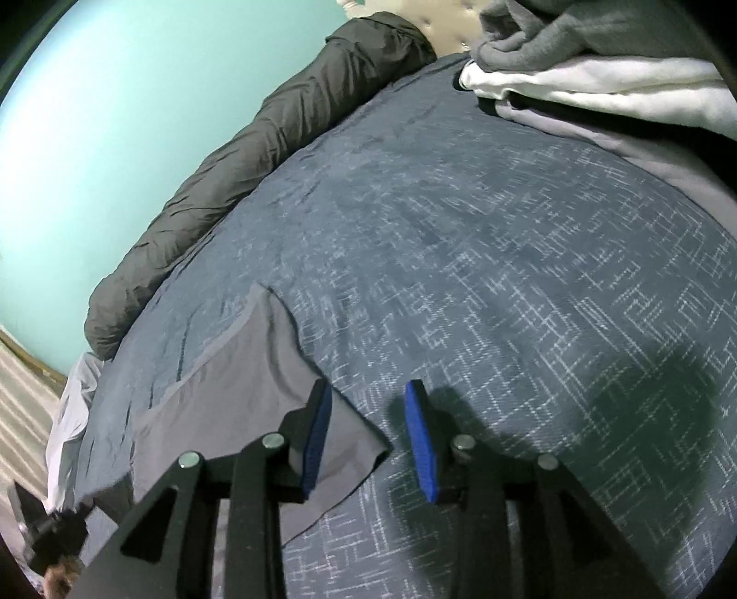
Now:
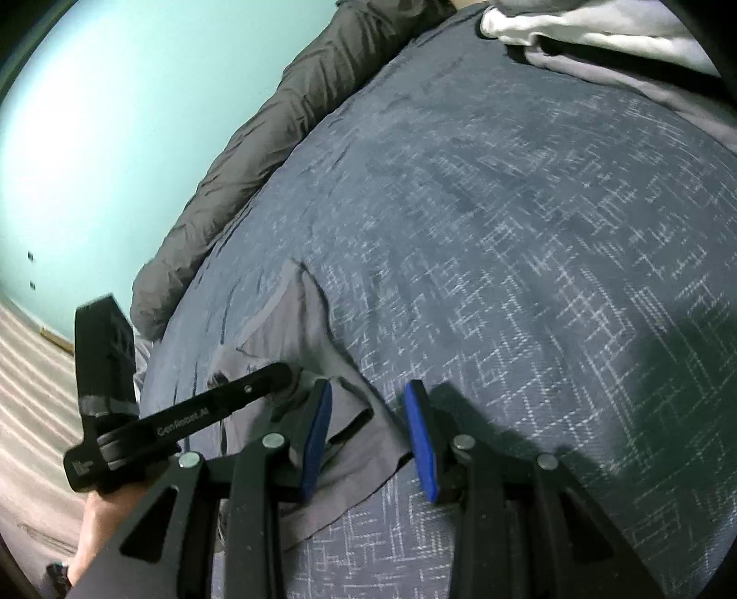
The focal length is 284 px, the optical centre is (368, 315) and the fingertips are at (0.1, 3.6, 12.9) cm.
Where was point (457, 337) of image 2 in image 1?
[424, 348]
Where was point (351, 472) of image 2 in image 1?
[325, 477]
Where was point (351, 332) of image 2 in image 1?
[320, 349]
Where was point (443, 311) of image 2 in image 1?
[411, 327]
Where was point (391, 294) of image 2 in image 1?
[360, 315]
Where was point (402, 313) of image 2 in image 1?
[371, 331]
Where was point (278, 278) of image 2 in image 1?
[244, 301]
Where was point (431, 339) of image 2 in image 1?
[400, 351]
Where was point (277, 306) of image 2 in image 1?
[244, 327]
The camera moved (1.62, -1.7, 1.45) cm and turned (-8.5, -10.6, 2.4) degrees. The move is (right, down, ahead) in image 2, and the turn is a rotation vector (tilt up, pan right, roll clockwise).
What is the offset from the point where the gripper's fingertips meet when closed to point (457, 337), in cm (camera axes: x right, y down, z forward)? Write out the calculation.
In image 1: (424, 348)
Lens distortion: small
Corrected for the turn = (424, 348) rotated by (8.5, 10.6, -2.4) degrees = (481, 303)
Parallax in y = 303 - 337 = -34 px
Pixels from centre = 303 - 315 = -12 px
Depth = (focal length * move down - pixels from centre * move ahead) / parallax = (284 * (-1.7) - (-12) * 1.45) / (-34) = (-482.8 - (-17.4)) / (-34) = -465.4 / (-34) = 13.7 cm
Right of the camera: about 4.5 cm
Down from the camera: about 1.1 cm
From the fingertips = (right, down, depth) - fingertips = (4.5, 1.1, 13.7) - (0.1, 3.6, 12.9) = (4.4, -2.5, 0.8) cm
Would the fingertips close on that exact spot? no
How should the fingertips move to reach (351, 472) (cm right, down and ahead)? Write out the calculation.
In image 1: (325, 477)
Lens distortion: noticeable, but triangulation still works here
Corrected for the turn = (325, 477) rotated by (8.5, 10.6, -2.4) degrees = (385, 424)
Parallax in y = 424 - 472 = -48 px
Pixels from centre = 424 - 315 = 109 px
Depth = (focal length * move down - pixels from centre * move ahead) / parallax = (284 * (-1.7) - 109 * 1.45) / (-48) = (-482.8 - 158.05) / (-48) = -640.85 / (-48) = 13.4 cm
Right of the camera: about -0.9 cm
Down from the camera: about 8.3 cm
From the fingertips = (right, down, depth) - fingertips = (-0.9, 8.3, 13.4) - (0.1, 3.6, 12.9) = (-1.0, 4.7, 0.5) cm
Would the fingertips close on that exact spot? no
